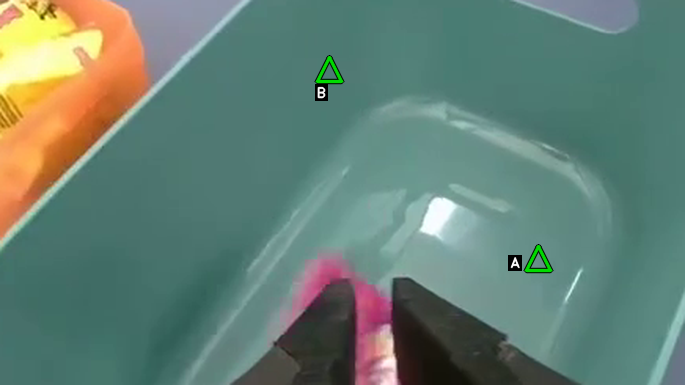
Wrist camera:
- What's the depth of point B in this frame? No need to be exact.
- 266mm
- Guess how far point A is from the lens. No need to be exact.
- 264mm
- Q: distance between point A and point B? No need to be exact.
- 145mm
